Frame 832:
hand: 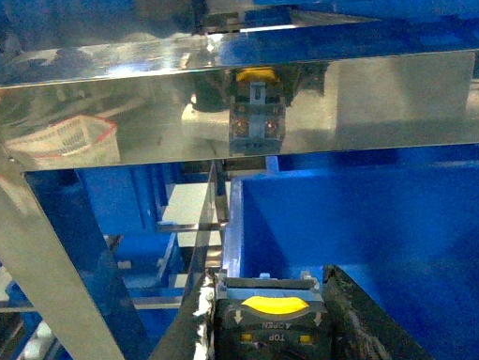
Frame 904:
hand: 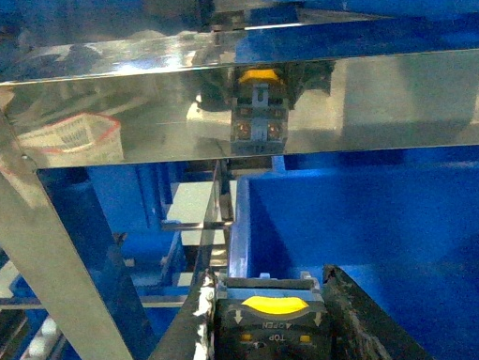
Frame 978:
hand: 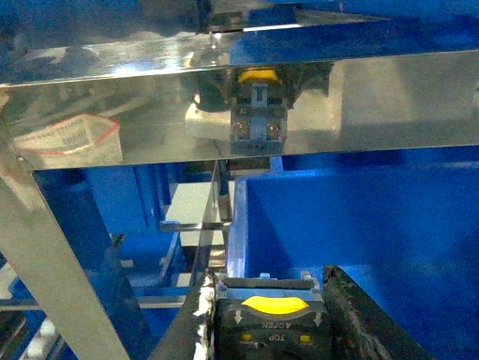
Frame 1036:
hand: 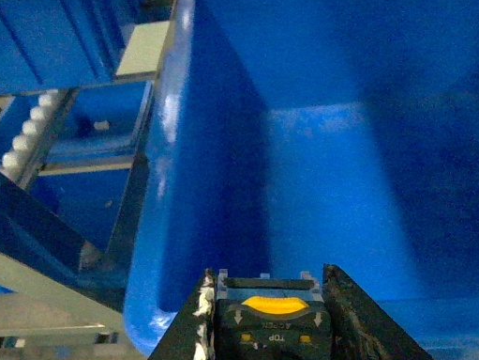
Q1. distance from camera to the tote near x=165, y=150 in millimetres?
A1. 253 millimetres

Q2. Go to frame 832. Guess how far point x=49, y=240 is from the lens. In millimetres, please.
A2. 183 millimetres

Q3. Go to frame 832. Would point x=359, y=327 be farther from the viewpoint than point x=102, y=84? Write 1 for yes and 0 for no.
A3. 0

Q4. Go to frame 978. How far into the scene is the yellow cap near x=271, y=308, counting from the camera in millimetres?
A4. 88 millimetres

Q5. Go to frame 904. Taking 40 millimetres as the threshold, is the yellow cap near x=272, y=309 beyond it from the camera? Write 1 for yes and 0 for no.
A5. 1

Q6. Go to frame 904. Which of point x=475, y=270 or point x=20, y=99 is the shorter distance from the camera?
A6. Point x=20, y=99

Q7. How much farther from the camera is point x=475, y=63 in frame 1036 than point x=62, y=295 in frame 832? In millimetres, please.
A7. 252 millimetres

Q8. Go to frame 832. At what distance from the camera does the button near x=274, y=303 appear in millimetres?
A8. 88 millimetres

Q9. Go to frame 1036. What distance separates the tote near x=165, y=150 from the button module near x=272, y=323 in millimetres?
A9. 188 millimetres

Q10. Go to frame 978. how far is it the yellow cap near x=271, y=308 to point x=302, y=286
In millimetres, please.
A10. 14 millimetres

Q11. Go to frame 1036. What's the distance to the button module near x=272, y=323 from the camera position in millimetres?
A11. 81 millimetres

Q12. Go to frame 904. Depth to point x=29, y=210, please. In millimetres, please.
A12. 173 millimetres

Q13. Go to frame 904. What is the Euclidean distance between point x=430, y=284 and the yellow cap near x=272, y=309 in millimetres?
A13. 566 millimetres

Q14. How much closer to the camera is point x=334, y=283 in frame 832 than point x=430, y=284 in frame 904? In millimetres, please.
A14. 475 millimetres

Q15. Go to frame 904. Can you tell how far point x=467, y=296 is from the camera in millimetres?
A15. 539 millimetres

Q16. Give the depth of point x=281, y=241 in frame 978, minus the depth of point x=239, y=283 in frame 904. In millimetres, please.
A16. 490 millimetres

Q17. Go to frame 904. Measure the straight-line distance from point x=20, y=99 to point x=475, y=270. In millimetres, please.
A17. 635 millimetres

